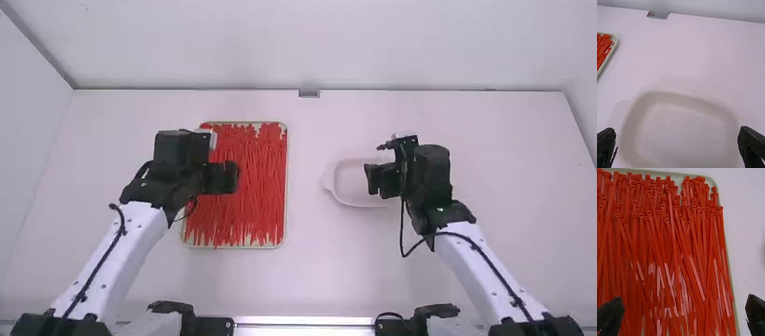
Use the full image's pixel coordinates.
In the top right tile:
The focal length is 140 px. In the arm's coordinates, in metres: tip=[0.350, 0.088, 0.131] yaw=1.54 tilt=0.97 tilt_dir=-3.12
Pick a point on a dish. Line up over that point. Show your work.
Dish: pixel (680, 99)
Going straight down, the gripper lands at: (685, 152)
Error right in the picture ≈ -0.007 m
Error up in the picture ≈ 0.087 m
Picture right, in the arm's axes = (cos(yaw), sin(yaw)) = (cos(1.54), sin(1.54)) = (0.031, 1.000)
Picture up, in the arm's axes = (-sin(yaw), cos(yaw)) = (-1.000, 0.031)
Move = error right × picture right + error up × picture up = -0.007 × (0.031, 1.000) + 0.087 × (-1.000, 0.031) = (-0.087, -0.004) m
Goal = tip + move = (0.350, 0.088) + (-0.087, -0.004) = (0.263, 0.084) m
Distance to move = √((-0.087)² + (-0.004)²) = 0.087 m
Lined up to begin with (within 0.02 m)? 0.087 ≥ 0.02, so no
